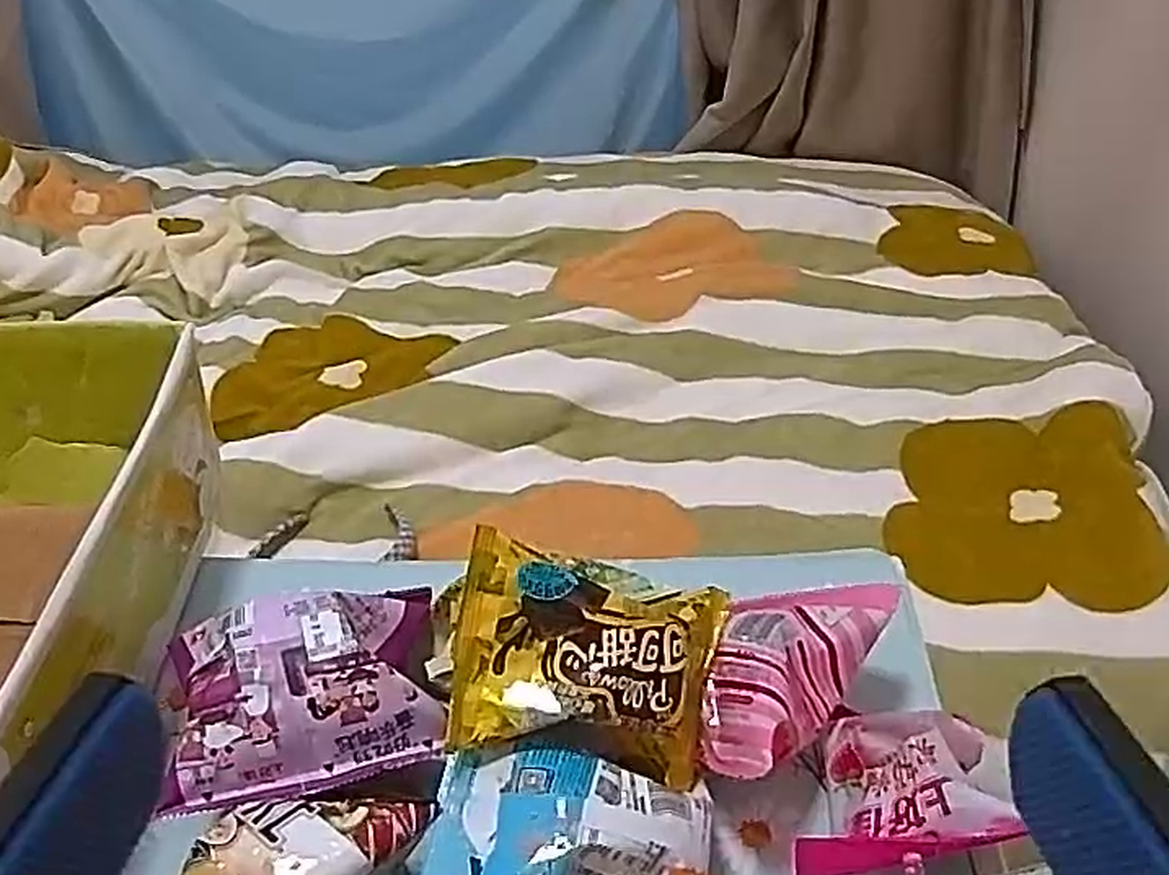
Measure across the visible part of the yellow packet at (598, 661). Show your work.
Real size ≈ 9.7 cm
Edge pixels: (455, 633), (704, 682)
Size in pixels = sqrt((704 - 455)^2 + (682 - 633)^2) = 254 px
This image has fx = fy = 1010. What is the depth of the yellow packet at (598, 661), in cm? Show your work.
Distance from the camera = focal length * real size / size in pixels = 1010 * 9.7 / 254 = 38.6 cm
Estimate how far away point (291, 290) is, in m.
1.112
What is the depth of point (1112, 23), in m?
1.160
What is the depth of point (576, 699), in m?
0.349
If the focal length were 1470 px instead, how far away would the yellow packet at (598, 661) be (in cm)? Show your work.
Distance from the camera = focal length * real size / size in pixels = 1470 * 9.7 / 254 = 56.1 cm
